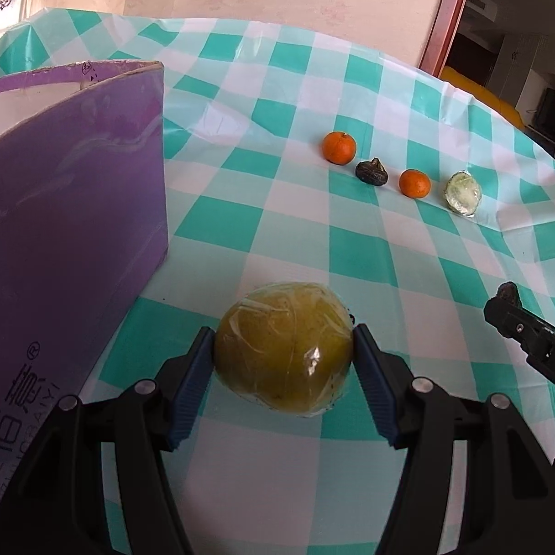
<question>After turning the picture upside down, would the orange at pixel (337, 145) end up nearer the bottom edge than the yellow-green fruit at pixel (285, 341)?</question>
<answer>yes</answer>
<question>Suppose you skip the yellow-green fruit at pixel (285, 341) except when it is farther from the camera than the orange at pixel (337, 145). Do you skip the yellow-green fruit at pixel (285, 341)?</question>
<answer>yes</answer>
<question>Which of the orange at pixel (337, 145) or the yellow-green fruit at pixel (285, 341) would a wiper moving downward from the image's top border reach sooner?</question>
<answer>the orange</answer>
